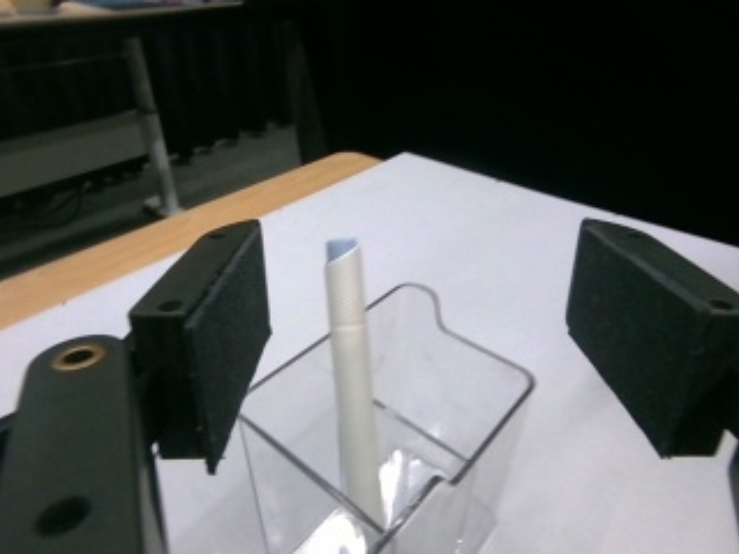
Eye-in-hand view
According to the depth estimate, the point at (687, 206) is 0.656m from the camera.
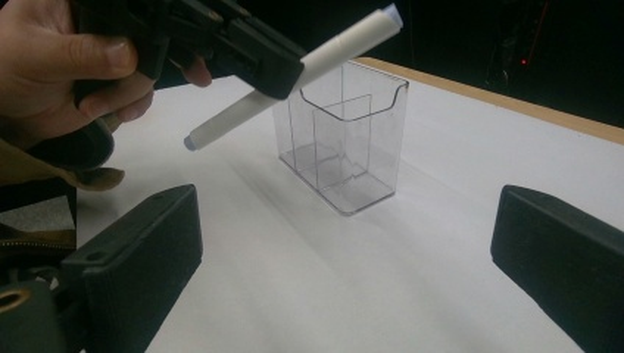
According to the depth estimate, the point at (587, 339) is 0.064m from the camera.
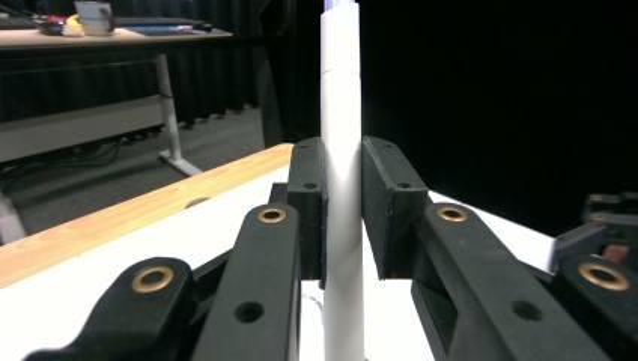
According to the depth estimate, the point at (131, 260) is 0.326m from the camera.
